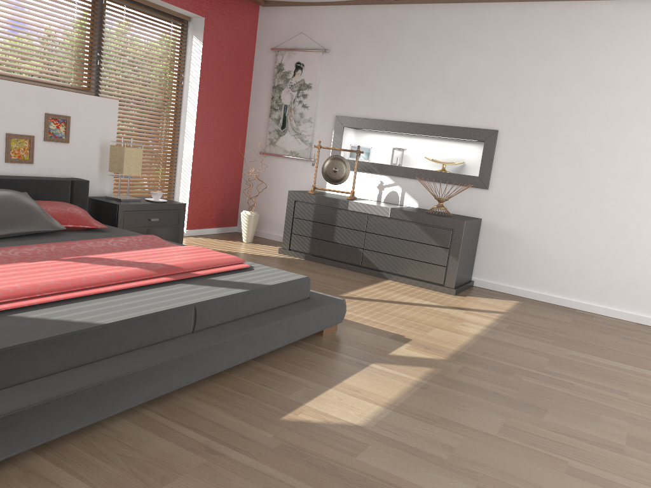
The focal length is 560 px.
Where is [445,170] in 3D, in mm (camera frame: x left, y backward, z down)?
(-1110, -5195, -677)

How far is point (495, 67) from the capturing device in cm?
480

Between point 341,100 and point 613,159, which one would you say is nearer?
point 613,159

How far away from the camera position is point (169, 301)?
91.8 inches

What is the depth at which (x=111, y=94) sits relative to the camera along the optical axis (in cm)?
480

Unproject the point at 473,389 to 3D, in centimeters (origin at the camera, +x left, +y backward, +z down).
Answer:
(-69, -263, 68)

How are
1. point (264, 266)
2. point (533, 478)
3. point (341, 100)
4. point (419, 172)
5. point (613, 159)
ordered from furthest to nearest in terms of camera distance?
point (341, 100) → point (419, 172) → point (613, 159) → point (264, 266) → point (533, 478)

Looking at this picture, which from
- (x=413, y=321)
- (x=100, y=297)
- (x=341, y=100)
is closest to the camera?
(x=100, y=297)

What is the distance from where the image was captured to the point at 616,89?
436 cm

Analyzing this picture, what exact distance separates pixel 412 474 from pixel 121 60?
4315 millimetres

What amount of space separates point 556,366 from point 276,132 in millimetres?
3839

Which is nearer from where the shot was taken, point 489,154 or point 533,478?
point 533,478

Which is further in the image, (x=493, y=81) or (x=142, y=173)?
(x=142, y=173)

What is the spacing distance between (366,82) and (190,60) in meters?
1.72

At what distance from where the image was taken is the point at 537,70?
15.2 feet

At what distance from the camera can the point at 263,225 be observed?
242 inches

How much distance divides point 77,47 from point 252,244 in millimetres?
2311

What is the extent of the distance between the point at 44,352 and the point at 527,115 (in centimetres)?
414

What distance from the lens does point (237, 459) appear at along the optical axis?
180 cm

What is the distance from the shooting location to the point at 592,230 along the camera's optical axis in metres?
4.52

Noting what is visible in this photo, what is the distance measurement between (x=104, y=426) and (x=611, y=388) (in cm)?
241

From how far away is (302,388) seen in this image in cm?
239

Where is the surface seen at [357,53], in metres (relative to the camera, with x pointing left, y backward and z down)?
(-0.31, -5.43, -1.84)
